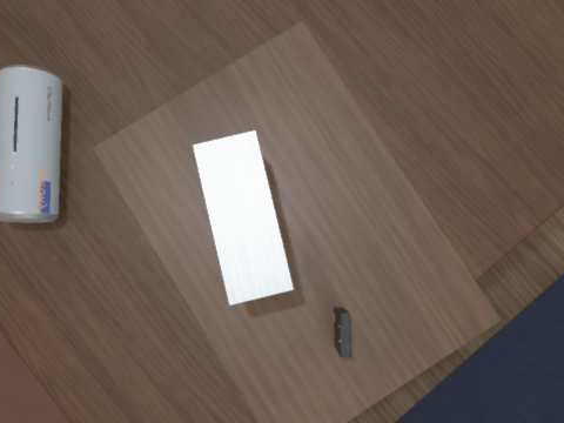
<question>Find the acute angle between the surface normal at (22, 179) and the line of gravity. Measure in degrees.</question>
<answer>approx. 21°</answer>
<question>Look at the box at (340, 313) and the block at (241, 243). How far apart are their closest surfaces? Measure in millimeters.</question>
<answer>approx. 43 mm</answer>
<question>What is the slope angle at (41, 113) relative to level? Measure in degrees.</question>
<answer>approx. 49°</answer>
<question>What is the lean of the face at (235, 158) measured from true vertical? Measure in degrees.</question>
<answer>approx. 90°</answer>
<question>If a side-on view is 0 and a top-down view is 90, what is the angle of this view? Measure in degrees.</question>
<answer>approx. 84°</answer>
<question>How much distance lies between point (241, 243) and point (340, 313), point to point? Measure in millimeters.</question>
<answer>approx. 103 mm</answer>
